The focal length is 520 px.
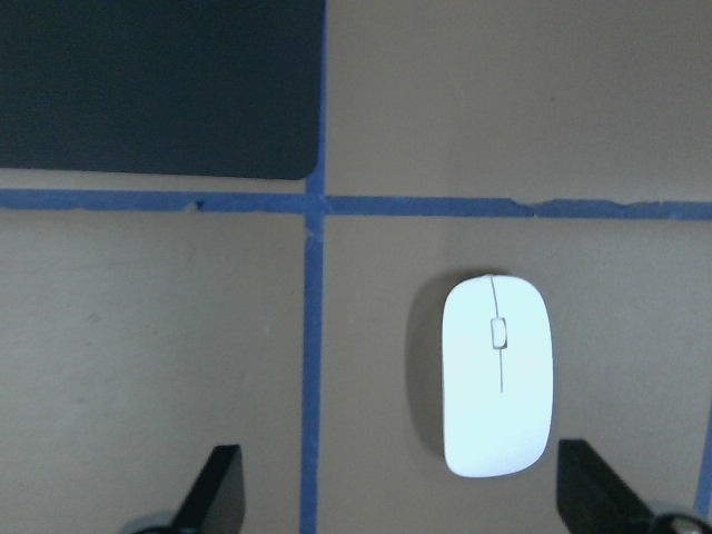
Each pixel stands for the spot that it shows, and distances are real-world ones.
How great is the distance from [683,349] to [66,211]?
13.43 inches

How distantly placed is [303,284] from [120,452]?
0.14 meters

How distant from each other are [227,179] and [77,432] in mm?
158

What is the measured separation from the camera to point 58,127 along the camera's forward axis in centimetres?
24.5

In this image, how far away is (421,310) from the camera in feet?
0.92

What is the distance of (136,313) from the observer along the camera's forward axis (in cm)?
26.7

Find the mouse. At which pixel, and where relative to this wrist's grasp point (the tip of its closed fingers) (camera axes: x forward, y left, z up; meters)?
[497, 375], offset (0.102, -0.059, 0.003)

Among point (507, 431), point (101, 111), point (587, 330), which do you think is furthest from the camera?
point (587, 330)

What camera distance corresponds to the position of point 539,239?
0.907 ft

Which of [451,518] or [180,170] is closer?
[180,170]

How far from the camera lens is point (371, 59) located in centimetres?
25.3

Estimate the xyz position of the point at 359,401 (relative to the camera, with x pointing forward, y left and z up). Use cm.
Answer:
(28.6, -0.1, -7.4)

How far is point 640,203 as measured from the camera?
277 millimetres

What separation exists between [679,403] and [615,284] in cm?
8.6

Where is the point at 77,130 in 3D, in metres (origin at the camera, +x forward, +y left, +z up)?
(0.246, 0.134, 0.065)

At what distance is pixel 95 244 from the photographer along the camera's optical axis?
0.26 meters

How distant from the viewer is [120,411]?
276 millimetres

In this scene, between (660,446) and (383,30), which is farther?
(660,446)
